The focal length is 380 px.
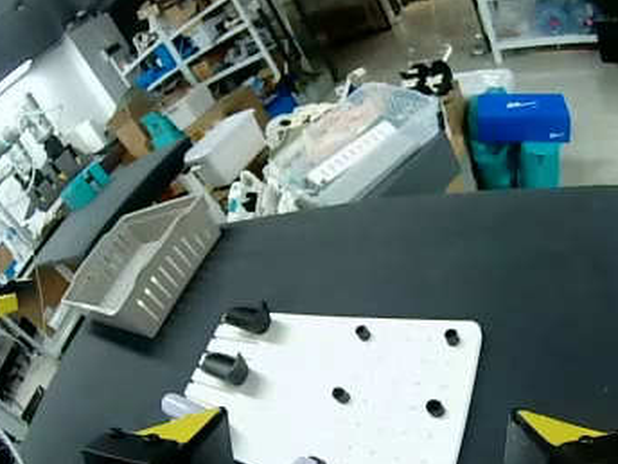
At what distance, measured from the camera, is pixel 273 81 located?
346.7cm

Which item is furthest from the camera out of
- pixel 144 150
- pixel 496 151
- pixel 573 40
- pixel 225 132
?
pixel 144 150

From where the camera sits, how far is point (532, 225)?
0.32m

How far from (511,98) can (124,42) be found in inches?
210.74

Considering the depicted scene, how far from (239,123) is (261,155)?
0.21 meters

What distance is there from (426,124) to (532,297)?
55.6 centimetres

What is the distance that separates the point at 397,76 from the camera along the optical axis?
3.14 meters

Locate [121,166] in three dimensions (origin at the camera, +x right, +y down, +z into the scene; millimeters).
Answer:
(-1959, -712, 3564)

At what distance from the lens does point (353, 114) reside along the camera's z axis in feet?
3.56

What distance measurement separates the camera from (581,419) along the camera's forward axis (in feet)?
0.59

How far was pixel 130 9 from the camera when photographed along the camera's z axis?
167.07 inches

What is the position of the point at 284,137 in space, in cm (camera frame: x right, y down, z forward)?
(-9.2, -33.6, 132.5)

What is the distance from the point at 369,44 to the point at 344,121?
164.13 inches

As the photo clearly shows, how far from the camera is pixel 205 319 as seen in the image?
1.576 feet

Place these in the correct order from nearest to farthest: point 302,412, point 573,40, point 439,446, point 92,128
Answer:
1. point 439,446
2. point 302,412
3. point 573,40
4. point 92,128

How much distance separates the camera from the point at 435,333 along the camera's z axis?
0.935ft

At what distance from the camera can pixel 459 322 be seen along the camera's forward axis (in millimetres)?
280

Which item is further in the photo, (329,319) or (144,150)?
(144,150)

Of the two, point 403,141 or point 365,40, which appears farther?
point 365,40

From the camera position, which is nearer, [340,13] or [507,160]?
[507,160]

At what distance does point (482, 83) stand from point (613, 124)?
0.82m

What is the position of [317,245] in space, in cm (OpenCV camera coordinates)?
(1.0, 1.7, 47.2)

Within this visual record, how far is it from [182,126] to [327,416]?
3057 mm
